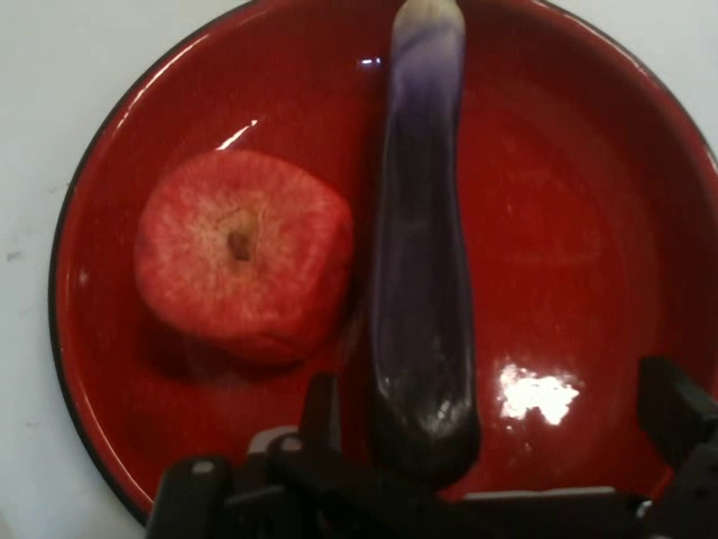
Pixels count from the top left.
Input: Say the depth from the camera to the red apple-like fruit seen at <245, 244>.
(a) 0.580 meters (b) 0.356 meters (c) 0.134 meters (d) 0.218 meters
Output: d
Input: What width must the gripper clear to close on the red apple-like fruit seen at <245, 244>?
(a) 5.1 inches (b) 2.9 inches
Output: b
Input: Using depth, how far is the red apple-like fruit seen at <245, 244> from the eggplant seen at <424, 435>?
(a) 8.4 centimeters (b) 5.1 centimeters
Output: a
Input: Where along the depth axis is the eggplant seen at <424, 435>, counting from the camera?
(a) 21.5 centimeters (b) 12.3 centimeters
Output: a
